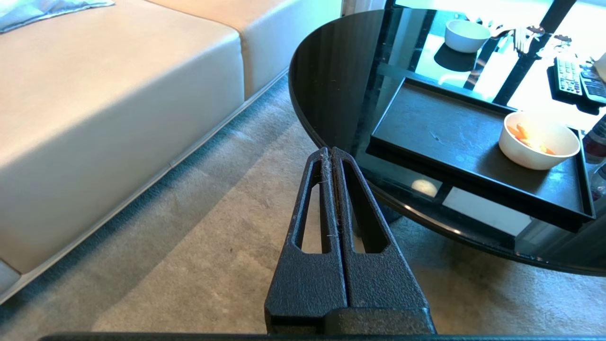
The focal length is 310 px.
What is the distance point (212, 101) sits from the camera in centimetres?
97.2

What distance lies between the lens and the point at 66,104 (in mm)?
623

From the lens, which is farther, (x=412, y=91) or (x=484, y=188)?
(x=412, y=91)

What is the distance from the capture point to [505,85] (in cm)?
74.7

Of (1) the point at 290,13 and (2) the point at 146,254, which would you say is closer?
(2) the point at 146,254

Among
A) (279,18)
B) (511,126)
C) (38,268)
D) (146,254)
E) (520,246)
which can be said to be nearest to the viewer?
(520,246)

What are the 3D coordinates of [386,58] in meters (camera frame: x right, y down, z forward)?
(0.217, -0.309, 0.798)

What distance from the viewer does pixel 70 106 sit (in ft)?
2.041

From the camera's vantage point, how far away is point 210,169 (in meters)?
1.096

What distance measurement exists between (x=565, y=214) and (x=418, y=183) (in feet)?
0.719

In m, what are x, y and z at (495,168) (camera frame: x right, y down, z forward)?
(0.336, -0.016, 0.534)

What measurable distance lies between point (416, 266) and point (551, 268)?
473 millimetres

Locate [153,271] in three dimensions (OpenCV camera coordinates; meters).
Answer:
(-0.405, 0.255, 0.838)

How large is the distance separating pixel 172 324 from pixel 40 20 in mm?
899

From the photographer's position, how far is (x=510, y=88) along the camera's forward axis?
0.738 m

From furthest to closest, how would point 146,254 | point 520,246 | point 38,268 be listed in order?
point 146,254 → point 38,268 → point 520,246

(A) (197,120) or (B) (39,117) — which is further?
(A) (197,120)

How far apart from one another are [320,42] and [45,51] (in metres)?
0.684

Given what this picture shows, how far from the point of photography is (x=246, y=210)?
98.6cm

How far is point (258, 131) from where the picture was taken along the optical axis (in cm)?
123.4

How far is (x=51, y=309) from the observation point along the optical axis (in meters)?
0.763

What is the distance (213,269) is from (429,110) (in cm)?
67.4

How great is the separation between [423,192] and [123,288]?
0.774 m
